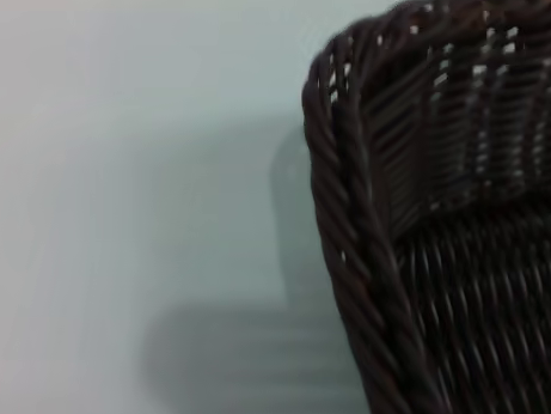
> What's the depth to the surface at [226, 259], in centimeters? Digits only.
32.7
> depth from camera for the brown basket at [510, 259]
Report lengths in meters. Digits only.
0.326
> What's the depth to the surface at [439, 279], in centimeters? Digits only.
32.1
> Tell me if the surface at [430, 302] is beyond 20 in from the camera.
No
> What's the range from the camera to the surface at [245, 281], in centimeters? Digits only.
32.3
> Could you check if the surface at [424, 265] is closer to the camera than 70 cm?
Yes
